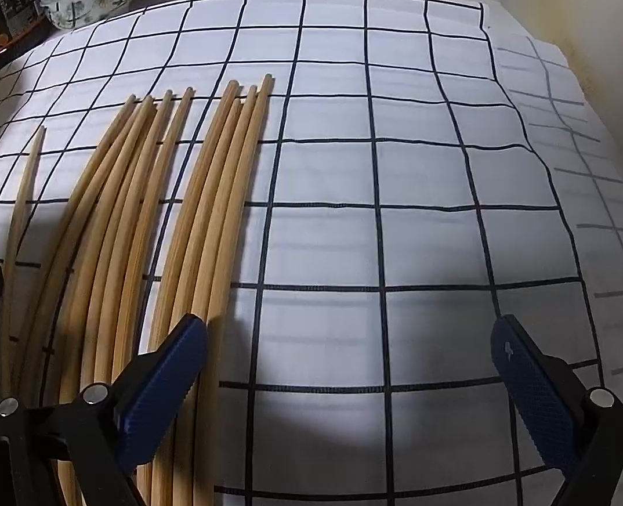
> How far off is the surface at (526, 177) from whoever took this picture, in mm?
155
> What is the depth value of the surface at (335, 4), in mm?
221
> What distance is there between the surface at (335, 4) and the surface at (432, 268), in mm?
212
